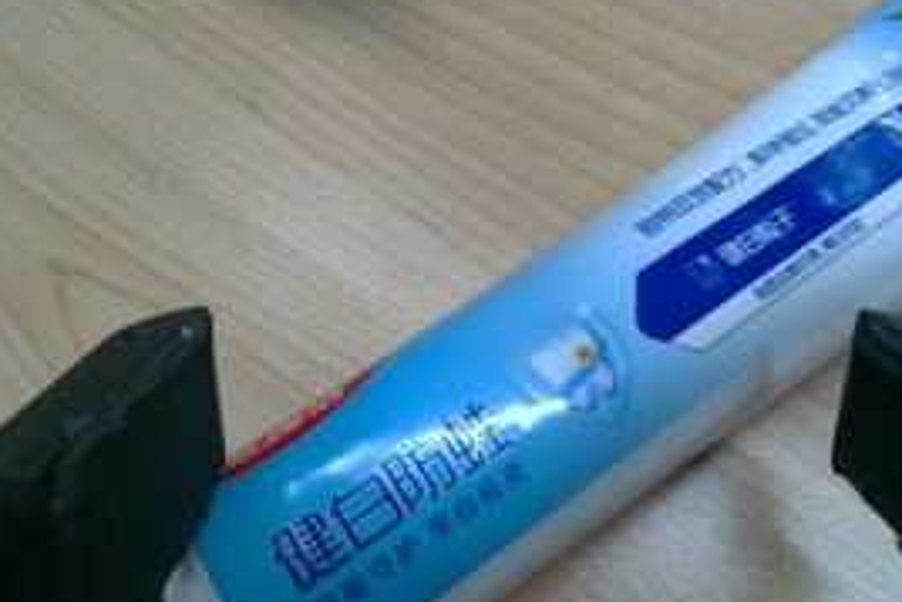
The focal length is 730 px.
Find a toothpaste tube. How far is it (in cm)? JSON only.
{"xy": [392, 509], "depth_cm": 9.3}
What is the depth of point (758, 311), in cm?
10.6
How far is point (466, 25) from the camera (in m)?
0.179
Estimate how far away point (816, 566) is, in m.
0.115
